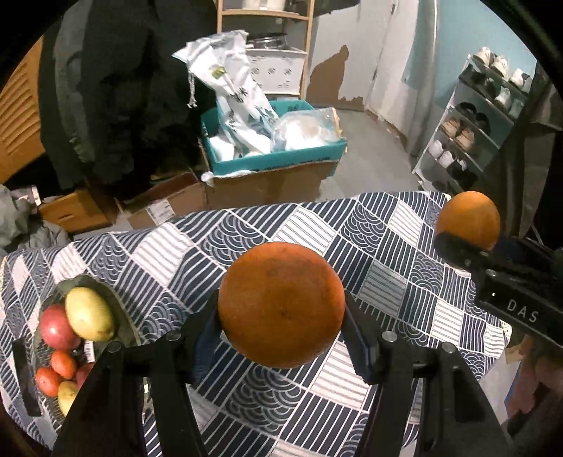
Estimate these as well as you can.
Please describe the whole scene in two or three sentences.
A table covered with a black, grey and white patterned cloth fills the lower part of the view, with a bowl of fruit on the left and a large round orange object between the gripper's fingers. Behind the table are a teal crate holding plastic bags, dark clothes hanging up, and a rack of shoes on the right. Part of another black robot arm or gripper, with a round orange object by it, is visible at the right edge.
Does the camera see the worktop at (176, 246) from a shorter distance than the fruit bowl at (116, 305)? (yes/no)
no
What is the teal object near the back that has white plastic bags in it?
It is an open plastic crate or bin.
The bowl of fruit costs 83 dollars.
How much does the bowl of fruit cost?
The bowl of fruit costs 83 dollars.
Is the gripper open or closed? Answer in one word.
Open
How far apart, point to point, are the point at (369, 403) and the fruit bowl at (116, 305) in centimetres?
33.4 centimeters
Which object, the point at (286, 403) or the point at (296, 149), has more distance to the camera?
the point at (296, 149)
